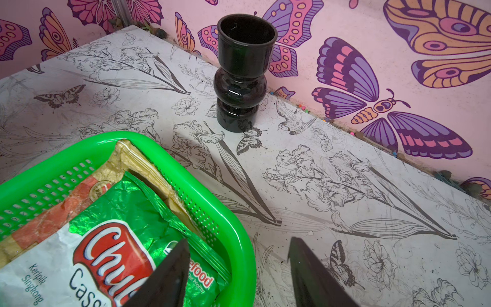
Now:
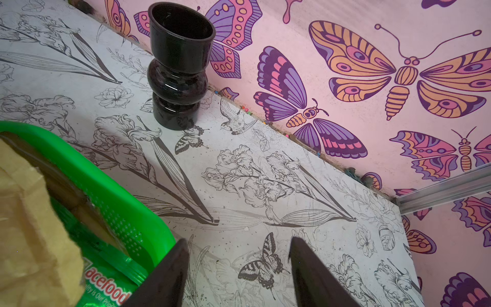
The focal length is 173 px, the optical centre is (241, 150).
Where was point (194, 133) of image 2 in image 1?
[253, 134]
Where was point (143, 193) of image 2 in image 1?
[212, 190]
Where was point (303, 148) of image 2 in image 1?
[374, 147]
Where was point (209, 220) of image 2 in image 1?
[272, 220]
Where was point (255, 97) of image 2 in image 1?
[314, 93]
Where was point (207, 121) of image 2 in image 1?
[264, 122]
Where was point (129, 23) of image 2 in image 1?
[194, 40]
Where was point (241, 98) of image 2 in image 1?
[297, 96]
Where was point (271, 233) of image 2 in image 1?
[339, 241]
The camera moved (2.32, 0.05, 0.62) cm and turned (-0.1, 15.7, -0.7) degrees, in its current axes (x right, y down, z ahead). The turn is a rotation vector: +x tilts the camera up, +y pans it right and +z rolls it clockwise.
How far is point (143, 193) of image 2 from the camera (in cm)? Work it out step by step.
Match in image 1: (212, 190)
Lens distortion: small
With the camera's turn undone = (212, 190) rotated by (0.1, -15.7, 0.7) degrees = (159, 193)
Disparity in x = 159 - 143 = 16 px
Pixels from centre = 159 - 241 = -82 px
Depth = (focal length × move right - pixels from centre × move ahead) / disparity = (173 × 2.32 - (-82) × 0.62) / 16 = (401.36 - (-50.84)) / 16 = 452.2 / 16 = 28.3 cm
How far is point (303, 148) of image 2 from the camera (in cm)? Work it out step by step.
Match in image 1: (374, 147)
Lens distortion: small
With the camera's turn undone = (374, 147) rotated by (0.1, -15.7, 0.7) degrees = (310, 148)
Disparity in x = 310 - 303 = 7 px, too small to triangulate
Depth by eye ≈ 47.9 cm
